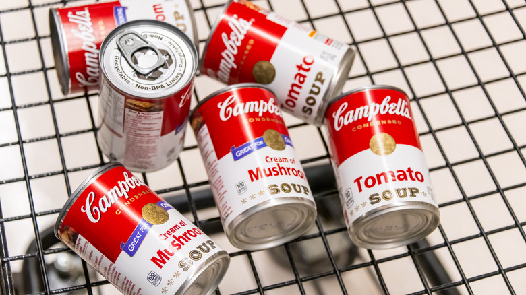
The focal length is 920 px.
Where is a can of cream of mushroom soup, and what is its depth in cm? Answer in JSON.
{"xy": [252, 167], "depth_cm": 60.5}
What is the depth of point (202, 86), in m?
0.81
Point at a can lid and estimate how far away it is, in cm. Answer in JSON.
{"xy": [148, 59], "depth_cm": 61.0}
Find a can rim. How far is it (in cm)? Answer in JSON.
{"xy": [158, 25], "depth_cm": 62.5}
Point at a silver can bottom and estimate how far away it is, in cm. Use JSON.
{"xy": [394, 225], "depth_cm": 63.5}
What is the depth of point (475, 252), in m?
0.76
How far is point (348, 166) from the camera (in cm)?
62.3
